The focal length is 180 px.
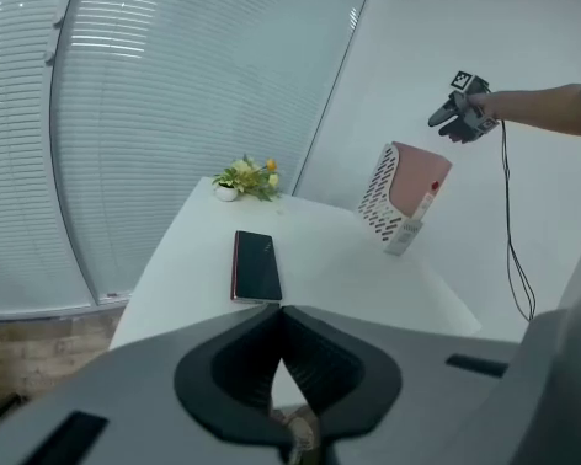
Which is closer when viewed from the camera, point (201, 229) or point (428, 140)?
point (201, 229)

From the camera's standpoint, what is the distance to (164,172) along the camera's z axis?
22.86 inches

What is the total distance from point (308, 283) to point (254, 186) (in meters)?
0.348

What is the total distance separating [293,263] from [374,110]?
40.71 inches

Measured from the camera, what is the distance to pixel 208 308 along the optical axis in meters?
0.222

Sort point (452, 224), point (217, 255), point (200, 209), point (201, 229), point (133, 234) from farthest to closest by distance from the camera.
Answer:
point (452, 224), point (133, 234), point (200, 209), point (201, 229), point (217, 255)

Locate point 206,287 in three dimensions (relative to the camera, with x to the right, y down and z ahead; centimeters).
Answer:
(-11.9, 7.9, 24.6)

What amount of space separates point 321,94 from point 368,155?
422mm

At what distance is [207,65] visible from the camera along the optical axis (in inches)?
17.60

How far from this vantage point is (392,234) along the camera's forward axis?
56.2 cm

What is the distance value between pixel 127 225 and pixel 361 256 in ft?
2.762

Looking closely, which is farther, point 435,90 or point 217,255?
point 435,90

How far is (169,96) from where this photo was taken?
442mm

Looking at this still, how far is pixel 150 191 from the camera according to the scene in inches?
22.95

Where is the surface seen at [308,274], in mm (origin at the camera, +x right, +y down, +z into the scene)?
(34, 81, 348)

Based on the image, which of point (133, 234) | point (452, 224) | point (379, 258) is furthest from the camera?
point (452, 224)

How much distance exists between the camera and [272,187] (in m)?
0.563

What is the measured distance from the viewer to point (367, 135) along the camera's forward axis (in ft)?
3.095

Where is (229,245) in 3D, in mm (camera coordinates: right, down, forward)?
(-113, 25, 336)

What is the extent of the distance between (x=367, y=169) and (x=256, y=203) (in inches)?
29.62

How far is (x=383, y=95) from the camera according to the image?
0.827 meters

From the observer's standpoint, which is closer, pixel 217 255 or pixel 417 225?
pixel 217 255

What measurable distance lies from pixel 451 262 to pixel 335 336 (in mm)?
999
